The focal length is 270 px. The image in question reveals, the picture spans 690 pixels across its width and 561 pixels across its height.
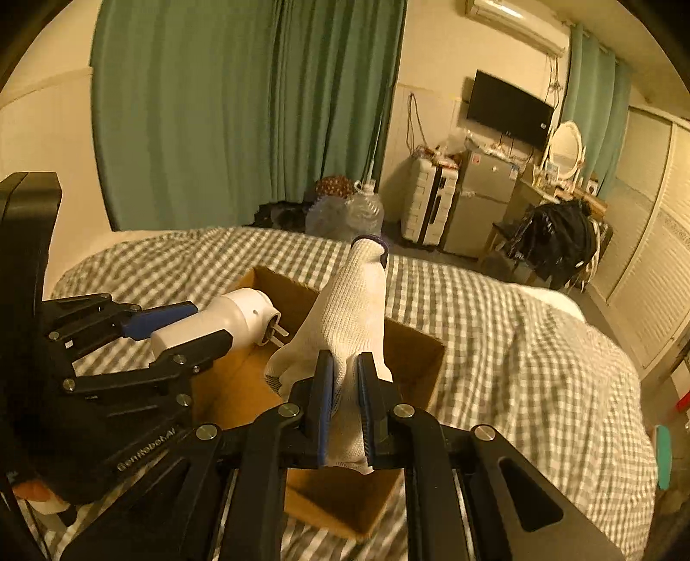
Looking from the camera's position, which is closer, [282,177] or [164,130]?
[164,130]

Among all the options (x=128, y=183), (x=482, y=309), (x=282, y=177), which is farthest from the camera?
(x=282, y=177)

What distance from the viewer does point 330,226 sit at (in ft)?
5.645

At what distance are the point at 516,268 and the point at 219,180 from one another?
2.109 meters

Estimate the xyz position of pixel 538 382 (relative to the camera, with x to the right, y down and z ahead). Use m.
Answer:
(0.266, 0.127, 0.278)

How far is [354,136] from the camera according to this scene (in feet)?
6.300

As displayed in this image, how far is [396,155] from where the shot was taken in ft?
6.164

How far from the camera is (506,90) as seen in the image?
51.24 inches

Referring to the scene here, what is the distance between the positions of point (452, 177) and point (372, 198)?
0.555 m

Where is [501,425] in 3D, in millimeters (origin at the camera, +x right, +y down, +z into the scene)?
(177, 153, 235)

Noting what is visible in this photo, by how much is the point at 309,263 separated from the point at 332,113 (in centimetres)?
191.3

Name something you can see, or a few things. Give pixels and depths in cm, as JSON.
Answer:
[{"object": "white knitted glove", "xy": [352, 315], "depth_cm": 12.9}, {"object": "box", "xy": [414, 345], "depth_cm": 25.1}]

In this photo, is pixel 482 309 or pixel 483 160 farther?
pixel 483 160

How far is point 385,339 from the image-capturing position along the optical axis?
0.265 m

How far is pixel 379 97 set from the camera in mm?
1679

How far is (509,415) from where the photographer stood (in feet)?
0.801

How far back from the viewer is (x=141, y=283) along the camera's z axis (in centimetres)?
30.7

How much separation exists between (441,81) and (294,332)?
6.930 feet
